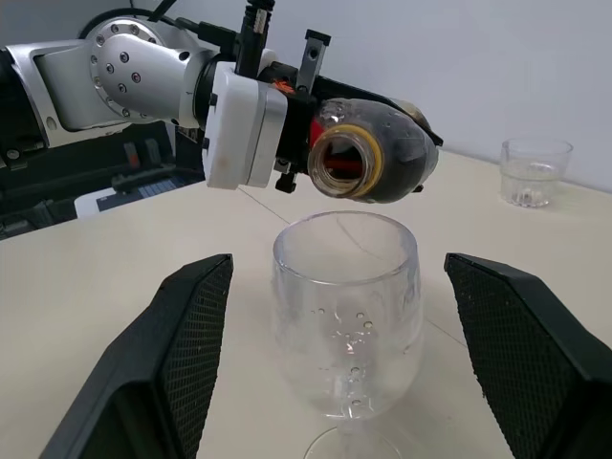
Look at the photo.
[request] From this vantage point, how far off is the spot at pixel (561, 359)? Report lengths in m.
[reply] Looks like 0.060 metres.
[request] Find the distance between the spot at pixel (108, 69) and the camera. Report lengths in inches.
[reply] That's 9.5 inches.
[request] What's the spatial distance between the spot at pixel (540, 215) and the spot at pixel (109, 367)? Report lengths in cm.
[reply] Roughly 60.0 centimetres in a straight line.
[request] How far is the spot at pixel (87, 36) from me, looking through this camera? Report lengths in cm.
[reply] Approximately 24.7 centimetres.
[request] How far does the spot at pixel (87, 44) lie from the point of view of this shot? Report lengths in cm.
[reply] Roughly 23.8 centimetres from the viewpoint.
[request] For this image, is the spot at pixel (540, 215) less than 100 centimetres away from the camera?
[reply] Yes
